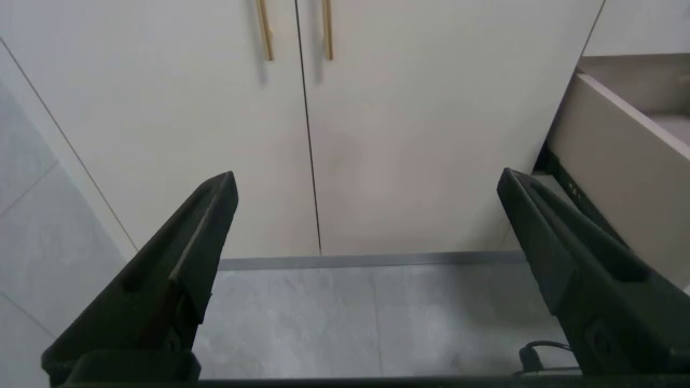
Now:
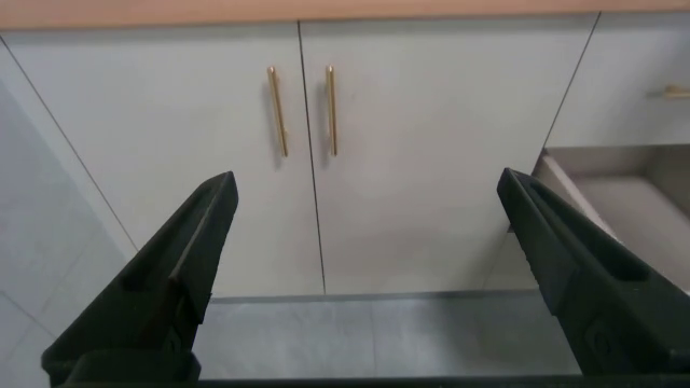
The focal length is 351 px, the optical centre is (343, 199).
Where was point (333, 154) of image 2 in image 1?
[328, 58]
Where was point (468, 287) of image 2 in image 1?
[482, 246]
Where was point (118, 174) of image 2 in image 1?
[69, 86]
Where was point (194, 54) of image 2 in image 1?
out of view
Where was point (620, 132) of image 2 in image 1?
[673, 35]
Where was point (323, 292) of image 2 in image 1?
[320, 254]
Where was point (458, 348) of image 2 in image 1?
[472, 316]
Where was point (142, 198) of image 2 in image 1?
[102, 122]
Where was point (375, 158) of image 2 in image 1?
[379, 70]
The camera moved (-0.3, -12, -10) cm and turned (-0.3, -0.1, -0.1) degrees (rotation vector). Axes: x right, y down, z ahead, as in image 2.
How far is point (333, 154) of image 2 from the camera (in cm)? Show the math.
Match in image 1: (328, 58)
Lens distortion: small
Corrected for the turn = (328, 58) rotated by (0.3, 0.1, 0.1) degrees = (329, 56)
Parallax in y = 56 - 154 = -98 px
Pixels from centre = 56 - 199 = -143 px
Depth = (focal length * move down - pixels from centre * move ahead) / parallax = (351 * (-12) - (-143) * (-10)) / (-98) = (-4212 - 1430) / (-98) = -5642 / (-98) = 57.6 cm
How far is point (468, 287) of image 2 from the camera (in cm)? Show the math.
Match in image 1: (482, 246)
Lens distortion: small
Corrected for the turn = (482, 246) rotated by (0.3, 0.1, 0.1) degrees = (483, 244)
Parallax in y = 244 - 287 = -43 px
Pixels from centre = 244 - 199 = 45 px
Depth = (focal length * move down - pixels from centre * move ahead) / parallax = (351 * (-12) - 45 * (-10)) / (-43) = (-4212 - (-450)) / (-43) = -3762 / (-43) = 87.5 cm
